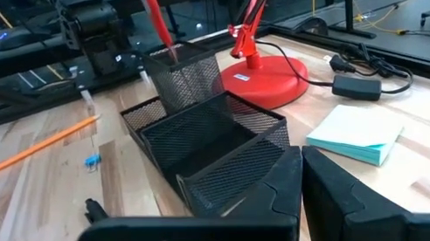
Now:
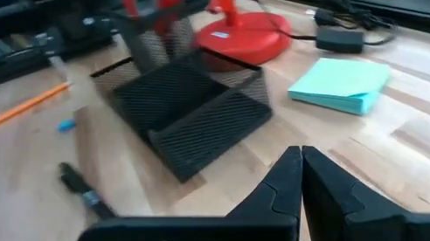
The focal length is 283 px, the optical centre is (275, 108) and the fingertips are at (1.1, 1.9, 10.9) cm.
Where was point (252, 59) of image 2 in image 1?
[271, 103]
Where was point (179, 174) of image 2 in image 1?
[201, 215]
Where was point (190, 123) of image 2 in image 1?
[217, 169]
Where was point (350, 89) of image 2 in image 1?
[368, 139]
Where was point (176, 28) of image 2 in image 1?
[204, 74]
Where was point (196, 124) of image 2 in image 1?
[223, 170]
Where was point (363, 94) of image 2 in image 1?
[380, 145]
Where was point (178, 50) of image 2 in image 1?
[203, 91]
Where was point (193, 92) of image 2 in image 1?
[217, 134]
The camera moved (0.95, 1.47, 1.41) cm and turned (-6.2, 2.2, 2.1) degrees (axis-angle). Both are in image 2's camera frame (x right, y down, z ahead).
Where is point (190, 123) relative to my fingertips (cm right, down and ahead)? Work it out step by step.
Match in image 1: (217, 169)
Lens distortion: small
With the camera's turn undone = (217, 169) rotated by (6.2, -2.2, -2.1) degrees = (208, 140)
Disparity in x = 208 - 190 = 18 px
Pixels from centre = 208 - 275 = -67 px
Depth = (focal length * move right - pixels from centre * move ahead) / disparity = (283 * 0.95 - (-67) * 1.41) / 18 = (268.85 - (-94.47)) / 18 = 363.32 / 18 = 20.2 cm
Right of the camera = (x - centre x) * depth / focal length = (190 - 275) * 20.2 / 283 = -6.1 cm
Down from the camera = (y - centre y) * depth / focal length = (123 - 108) * 20.2 / 283 = 1.1 cm
From the fingertips = (right, down, depth) - fingertips = (-6.1, 1.1, 20.2) - (1.1, 1.9, 10.9) = (-7.2, -0.8, 9.3) cm
Would closing now pinch that exact spot? no
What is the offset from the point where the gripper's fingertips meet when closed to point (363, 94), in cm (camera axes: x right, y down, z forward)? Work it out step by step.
Match in image 1: (380, 145)
Lens distortion: small
With the camera's turn undone = (380, 145) rotated by (6.2, -2.2, -2.1) degrees = (368, 110)
Disparity in y = 110 - 94 = 16 px
Pixels from centre = 110 - 108 = 2 px
Depth = (focal length * move down - pixels from centre * move ahead) / disparity = (283 * 1.47 - 2 * 1.41) / 16 = (416.01 - 2.82) / 16 = 413.19 / 16 = 25.8 cm
Right of the camera = (x - centre x) * depth / focal length = (363 - 275) * 25.8 / 283 = 8.0 cm
Down from the camera = (y - centre y) * depth / focal length = (94 - 108) * 25.8 / 283 = -1.3 cm
From the fingertips = (right, down, depth) - fingertips = (8.0, -1.3, 25.8) - (1.1, 1.9, 10.9) = (6.9, -3.2, 14.9) cm
Would closing now pinch that exact spot? no
